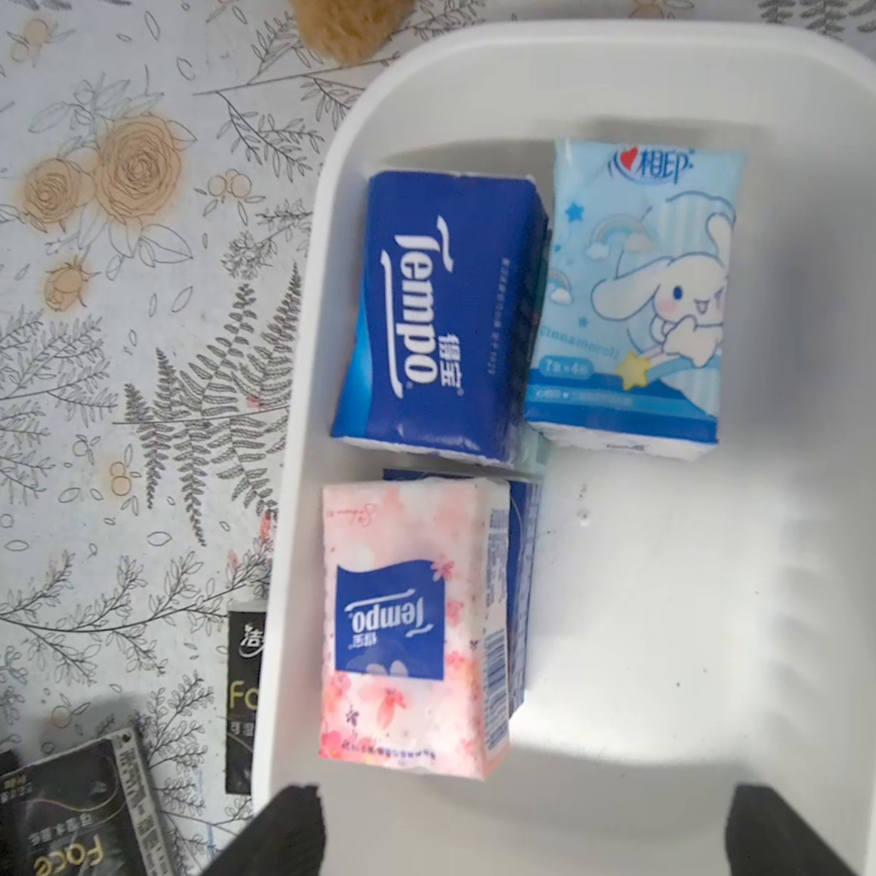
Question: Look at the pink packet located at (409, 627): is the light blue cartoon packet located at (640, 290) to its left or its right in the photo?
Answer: right

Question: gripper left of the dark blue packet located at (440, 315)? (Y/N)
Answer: N

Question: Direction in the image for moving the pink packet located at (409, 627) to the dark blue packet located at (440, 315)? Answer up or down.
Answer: up

